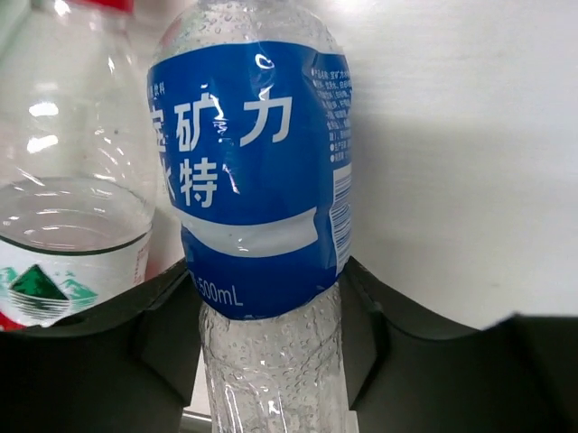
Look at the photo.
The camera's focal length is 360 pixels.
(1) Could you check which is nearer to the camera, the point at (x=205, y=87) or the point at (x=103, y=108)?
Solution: The point at (x=205, y=87)
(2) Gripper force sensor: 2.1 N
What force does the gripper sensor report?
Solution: 2.1 N
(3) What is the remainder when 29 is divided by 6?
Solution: The remainder is 5.
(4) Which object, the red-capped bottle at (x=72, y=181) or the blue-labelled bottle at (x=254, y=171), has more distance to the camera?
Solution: The red-capped bottle
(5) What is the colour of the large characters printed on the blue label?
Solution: White
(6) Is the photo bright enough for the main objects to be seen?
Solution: Yes, the scene is bright enough for the main objects to be seen.
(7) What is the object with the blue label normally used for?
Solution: Holding a drink
